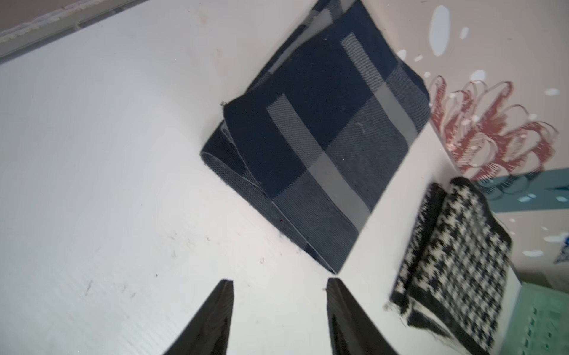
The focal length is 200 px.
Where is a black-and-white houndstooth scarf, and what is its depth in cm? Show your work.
Pixel: (447, 293)
Opposite edges: (436, 336), (482, 195)
Apparent size = sqrt((482 - 436)^2 + (336 - 195)^2) = 148 px
True size ≈ 20.7 cm
Distance from the camera = focal length * true size / apparent size = 200 * 20.7 / 148 = 28.0 cm
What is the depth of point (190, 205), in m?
0.20
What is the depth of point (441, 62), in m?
0.33
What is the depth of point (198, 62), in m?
0.22
